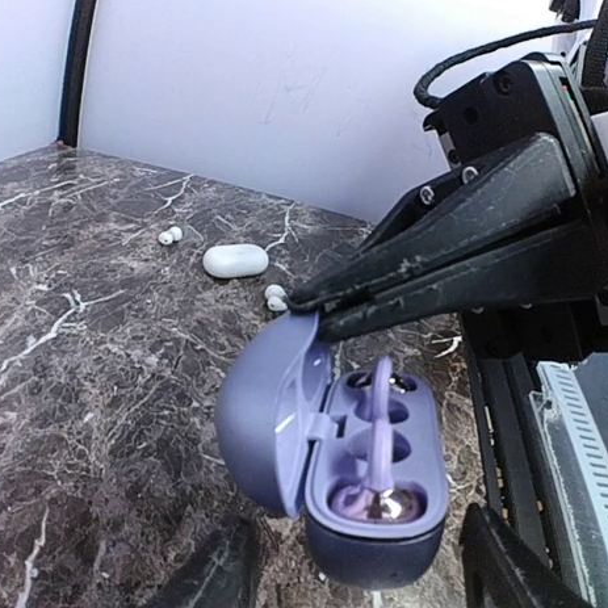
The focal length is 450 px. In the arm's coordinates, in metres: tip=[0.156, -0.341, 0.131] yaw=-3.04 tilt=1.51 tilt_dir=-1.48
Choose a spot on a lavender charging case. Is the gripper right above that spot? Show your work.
Lavender charging case: at (292, 430)
Spot straight below the gripper: (361, 533)
Gap right in the picture ≈ -0.021 m
Gap up in the picture ≈ 0.003 m
Picture right, in the arm's axes = (cos(yaw), sin(yaw)) = (cos(-3.04), sin(-3.04)) = (-0.995, -0.101)
Picture up, in the arm's axes = (-sin(yaw), cos(yaw)) = (0.101, -0.995)
Move = gap right × picture right + gap up × picture up = -0.021 × (-0.995, -0.101) + 0.003 × (0.101, -0.995) = (0.021, -0.001) m
Goal = tip + move = (0.156, -0.341) + (0.021, -0.001) = (0.177, -0.342) m
Distance to move = √(0.021² + (-0.001)²) = 0.021 m
Lined up (within 0.02 m)? 0.021 ≥ 0.02, so no
